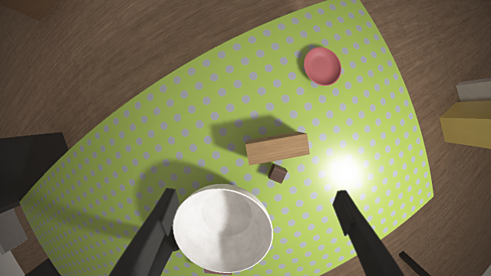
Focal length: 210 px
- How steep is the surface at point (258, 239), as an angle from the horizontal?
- 67°
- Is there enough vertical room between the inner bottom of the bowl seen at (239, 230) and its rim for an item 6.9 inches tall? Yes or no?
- No
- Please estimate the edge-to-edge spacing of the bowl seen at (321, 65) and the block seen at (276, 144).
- 5.4 inches
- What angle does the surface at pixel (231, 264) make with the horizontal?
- 83°
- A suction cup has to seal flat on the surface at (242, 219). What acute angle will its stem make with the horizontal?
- 90°
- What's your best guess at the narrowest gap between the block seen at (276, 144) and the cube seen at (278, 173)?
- 0.9 inches
